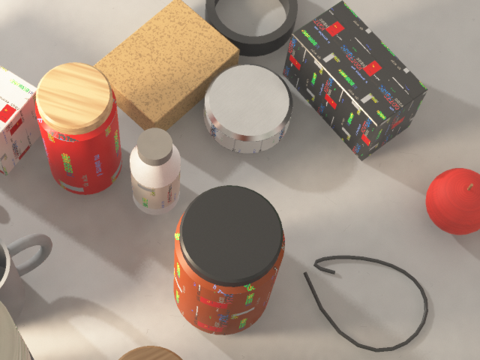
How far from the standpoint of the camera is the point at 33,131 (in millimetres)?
909

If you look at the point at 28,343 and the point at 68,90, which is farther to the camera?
the point at 28,343

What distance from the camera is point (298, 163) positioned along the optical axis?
93.7 centimetres

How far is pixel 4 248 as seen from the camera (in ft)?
2.576

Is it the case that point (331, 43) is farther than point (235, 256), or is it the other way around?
point (331, 43)

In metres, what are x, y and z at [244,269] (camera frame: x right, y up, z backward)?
(0.004, -0.068, -0.732)

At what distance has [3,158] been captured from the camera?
88.1 cm

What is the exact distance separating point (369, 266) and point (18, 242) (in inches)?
12.66

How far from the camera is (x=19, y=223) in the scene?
89.2 cm

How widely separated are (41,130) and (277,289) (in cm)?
25.6

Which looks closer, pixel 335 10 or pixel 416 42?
pixel 335 10

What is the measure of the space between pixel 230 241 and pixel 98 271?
0.616 ft

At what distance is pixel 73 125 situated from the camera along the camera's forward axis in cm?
78.2

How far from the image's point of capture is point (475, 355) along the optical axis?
34.34 inches

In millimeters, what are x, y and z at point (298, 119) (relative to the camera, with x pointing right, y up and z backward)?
(58, 60, -957)

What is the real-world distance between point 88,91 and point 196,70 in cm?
16.1

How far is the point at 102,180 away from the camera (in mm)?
884

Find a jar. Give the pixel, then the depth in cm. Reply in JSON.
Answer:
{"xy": [79, 127], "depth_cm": 78.4}
